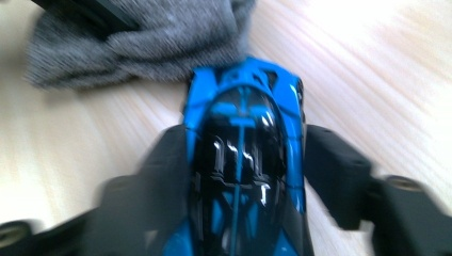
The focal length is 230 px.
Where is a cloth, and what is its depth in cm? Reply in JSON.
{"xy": [132, 36], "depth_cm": 13.9}
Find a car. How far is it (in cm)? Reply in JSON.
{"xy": [242, 144], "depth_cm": 10.2}
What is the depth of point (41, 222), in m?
0.12
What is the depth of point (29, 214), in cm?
12.4
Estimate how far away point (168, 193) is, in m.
0.07
